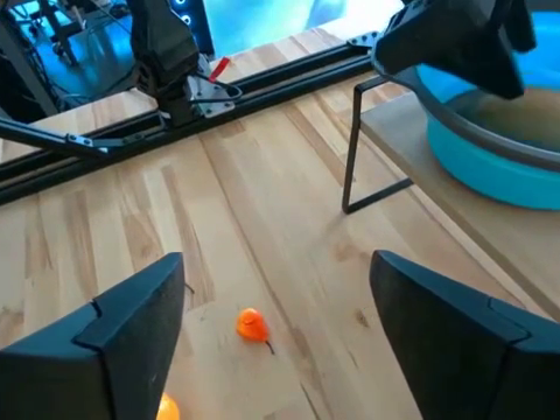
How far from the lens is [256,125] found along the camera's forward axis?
594mm

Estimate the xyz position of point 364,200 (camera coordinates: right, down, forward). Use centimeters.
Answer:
(10.4, -1.2, 48.5)

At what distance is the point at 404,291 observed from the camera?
0.091 metres

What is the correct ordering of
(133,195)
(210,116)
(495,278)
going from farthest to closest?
(210,116) > (133,195) > (495,278)

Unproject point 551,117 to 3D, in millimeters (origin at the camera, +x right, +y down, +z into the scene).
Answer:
(196, -67, 289)

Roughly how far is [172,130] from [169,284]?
530 millimetres

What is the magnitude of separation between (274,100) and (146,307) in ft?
1.890

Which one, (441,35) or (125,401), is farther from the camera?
(441,35)

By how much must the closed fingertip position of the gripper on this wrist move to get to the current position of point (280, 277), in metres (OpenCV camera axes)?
(-0.002, 0.057, 0.321)

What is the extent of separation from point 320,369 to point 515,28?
321 millimetres

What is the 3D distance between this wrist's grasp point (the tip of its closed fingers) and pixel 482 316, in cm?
5.2

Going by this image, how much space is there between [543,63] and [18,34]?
1.621 m

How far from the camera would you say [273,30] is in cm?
247.0

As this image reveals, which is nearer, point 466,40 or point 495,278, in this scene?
point 466,40

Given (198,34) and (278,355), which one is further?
(198,34)

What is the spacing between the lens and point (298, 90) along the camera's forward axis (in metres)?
0.624

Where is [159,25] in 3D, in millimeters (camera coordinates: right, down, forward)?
(-151, -231, 461)

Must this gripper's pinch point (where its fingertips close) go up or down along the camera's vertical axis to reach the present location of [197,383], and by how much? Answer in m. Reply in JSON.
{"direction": "down", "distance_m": 0.151}

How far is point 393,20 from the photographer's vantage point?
0.709ft

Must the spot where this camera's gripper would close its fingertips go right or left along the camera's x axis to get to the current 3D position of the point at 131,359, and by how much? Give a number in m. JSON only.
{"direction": "left", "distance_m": 0.029}

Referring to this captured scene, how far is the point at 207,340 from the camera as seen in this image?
392 millimetres

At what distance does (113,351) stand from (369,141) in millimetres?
526

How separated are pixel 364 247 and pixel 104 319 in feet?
1.316

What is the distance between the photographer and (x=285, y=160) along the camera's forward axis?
54.3 centimetres

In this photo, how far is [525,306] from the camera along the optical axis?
1.283 feet

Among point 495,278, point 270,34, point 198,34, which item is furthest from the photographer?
point 270,34

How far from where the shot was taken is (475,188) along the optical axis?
0.940 feet
